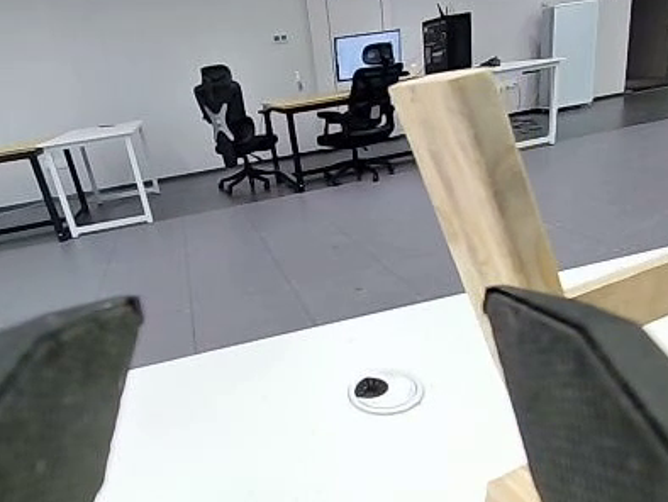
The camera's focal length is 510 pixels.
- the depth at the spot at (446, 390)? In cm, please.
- 40.7 cm.
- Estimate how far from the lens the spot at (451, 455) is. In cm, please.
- 34.0 cm.
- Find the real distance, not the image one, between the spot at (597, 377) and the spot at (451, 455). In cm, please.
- 30.2 cm.
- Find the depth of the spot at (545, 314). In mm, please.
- 79 mm.
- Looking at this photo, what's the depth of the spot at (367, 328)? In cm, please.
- 50.8 cm.
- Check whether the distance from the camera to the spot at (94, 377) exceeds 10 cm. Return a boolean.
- False
